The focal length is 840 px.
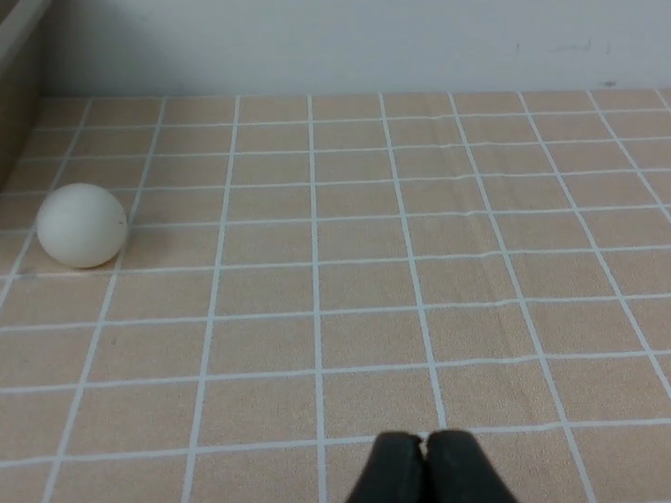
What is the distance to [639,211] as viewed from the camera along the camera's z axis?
0.441 meters

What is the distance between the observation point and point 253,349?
0.369 meters

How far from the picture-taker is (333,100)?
57.1 centimetres

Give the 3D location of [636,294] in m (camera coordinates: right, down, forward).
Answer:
(0.141, 0.020, 0.385)

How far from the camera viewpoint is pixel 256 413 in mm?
337

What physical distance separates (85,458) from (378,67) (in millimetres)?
339

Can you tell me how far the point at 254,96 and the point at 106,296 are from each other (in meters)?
0.220

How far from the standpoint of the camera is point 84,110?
1.864 feet

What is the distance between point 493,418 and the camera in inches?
12.87

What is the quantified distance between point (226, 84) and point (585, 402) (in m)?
0.349

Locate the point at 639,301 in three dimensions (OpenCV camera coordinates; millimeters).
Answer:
(141, 23, 381)

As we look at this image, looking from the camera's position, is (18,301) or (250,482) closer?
(250,482)

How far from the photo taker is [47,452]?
0.326 m

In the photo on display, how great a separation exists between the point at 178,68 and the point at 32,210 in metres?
0.155

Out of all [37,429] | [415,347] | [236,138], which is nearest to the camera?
[37,429]

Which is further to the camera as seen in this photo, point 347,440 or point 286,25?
point 286,25

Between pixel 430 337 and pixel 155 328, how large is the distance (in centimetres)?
12.3

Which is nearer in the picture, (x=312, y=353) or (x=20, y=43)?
(x=312, y=353)

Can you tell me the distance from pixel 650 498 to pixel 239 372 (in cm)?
17.0

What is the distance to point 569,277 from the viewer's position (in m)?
0.398

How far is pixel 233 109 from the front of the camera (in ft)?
1.845

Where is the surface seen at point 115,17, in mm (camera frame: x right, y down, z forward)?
(-140, -150, 555)

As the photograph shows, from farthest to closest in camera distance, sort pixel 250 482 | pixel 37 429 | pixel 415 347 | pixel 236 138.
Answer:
pixel 236 138 → pixel 415 347 → pixel 37 429 → pixel 250 482
